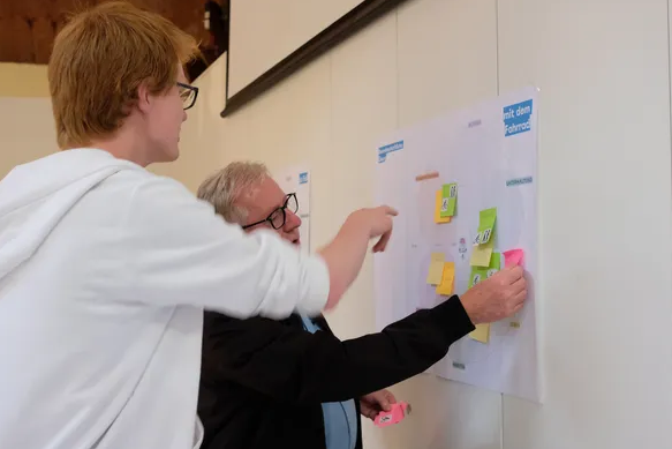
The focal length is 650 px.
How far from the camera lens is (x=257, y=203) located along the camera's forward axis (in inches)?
54.0

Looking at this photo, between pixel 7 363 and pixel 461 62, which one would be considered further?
pixel 461 62

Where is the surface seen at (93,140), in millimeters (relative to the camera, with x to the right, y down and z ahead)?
(-357, -124, 961)

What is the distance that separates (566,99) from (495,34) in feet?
0.79

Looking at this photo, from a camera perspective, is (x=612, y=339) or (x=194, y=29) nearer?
(x=612, y=339)

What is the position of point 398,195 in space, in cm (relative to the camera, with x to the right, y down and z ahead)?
(15, -7, 154)

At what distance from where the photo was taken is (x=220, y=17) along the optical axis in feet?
11.1

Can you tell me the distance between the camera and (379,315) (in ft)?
5.32

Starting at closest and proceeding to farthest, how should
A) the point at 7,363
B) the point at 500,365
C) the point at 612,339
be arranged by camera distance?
the point at 7,363, the point at 612,339, the point at 500,365

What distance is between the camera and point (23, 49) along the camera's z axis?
4274mm

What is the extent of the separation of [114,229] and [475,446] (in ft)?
2.80

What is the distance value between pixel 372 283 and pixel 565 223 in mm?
661

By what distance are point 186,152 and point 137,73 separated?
2.62 m

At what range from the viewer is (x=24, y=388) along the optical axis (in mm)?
839

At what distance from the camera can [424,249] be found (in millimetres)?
1440

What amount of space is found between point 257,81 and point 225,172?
1.00m

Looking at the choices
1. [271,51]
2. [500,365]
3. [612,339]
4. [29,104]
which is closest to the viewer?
[612,339]

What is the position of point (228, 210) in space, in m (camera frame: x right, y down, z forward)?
(-0.23, -0.03, 1.37)

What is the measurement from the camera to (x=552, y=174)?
3.66 feet

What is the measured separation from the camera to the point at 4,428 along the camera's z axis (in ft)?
2.77

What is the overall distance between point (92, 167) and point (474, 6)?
83 cm

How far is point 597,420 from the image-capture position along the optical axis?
40.6 inches

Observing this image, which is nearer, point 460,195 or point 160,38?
point 160,38
